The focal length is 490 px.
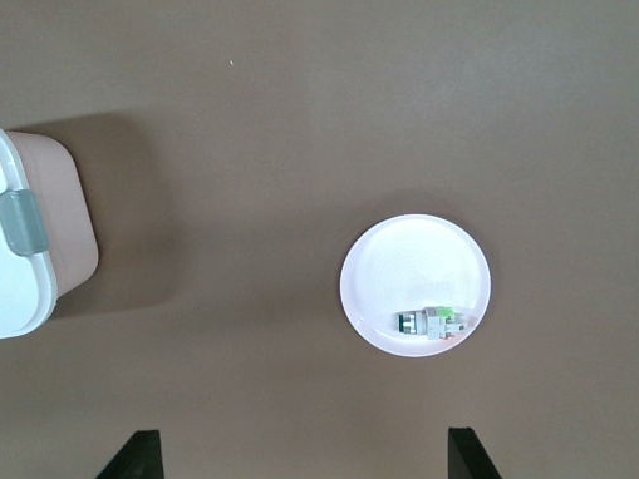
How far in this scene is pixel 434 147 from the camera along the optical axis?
57.8 centimetres

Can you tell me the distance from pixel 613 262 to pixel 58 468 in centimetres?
84.8

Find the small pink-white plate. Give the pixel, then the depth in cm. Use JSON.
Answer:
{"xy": [417, 261], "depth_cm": 60.2}

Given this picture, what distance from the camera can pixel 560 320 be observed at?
596 millimetres

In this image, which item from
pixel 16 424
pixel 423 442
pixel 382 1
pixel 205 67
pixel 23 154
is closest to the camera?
pixel 23 154

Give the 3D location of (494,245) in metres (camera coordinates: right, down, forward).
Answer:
(0.215, 0.007, 0.590)

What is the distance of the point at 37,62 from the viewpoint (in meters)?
0.623

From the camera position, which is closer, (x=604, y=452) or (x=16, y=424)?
(x=604, y=452)

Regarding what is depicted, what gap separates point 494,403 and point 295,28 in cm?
53.5

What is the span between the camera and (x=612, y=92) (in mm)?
539

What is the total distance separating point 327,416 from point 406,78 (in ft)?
1.492

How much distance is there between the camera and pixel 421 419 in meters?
0.649

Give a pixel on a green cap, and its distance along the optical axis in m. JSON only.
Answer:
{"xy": [431, 322], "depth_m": 0.600}

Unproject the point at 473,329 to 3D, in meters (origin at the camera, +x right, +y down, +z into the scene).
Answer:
(0.194, 0.113, 0.598)

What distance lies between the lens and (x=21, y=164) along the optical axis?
50.4 cm

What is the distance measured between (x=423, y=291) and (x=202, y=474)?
1.419 feet

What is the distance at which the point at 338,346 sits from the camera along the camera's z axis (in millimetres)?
644

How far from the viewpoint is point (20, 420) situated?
2.423 ft

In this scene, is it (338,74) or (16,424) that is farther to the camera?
(16,424)
